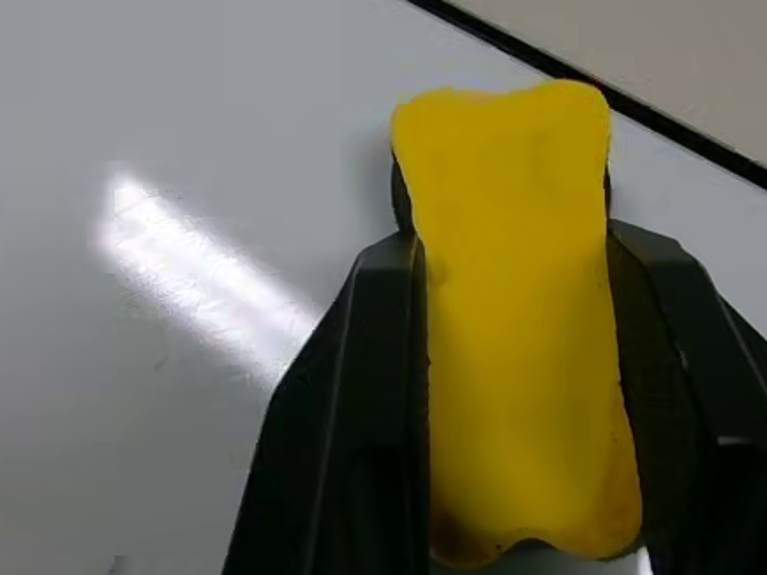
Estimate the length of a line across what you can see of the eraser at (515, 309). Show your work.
Real span ≈ 6.3 cm
Endpoints: (497, 93), (535, 539)
Apparent span = √((535 - 497)² + (539 - 93)²) = 448 px
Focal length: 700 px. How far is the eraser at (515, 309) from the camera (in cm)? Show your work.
Depth = focal length · real span / apparent span = 700 · 6.3 / 448 = 9.8 cm
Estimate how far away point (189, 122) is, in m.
0.125
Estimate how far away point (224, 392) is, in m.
0.107
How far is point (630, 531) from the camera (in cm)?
8.4
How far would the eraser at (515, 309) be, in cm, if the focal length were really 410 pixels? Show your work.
Depth = focal length · real span / apparent span = 410 · 6.3 / 448 = 5.8 cm
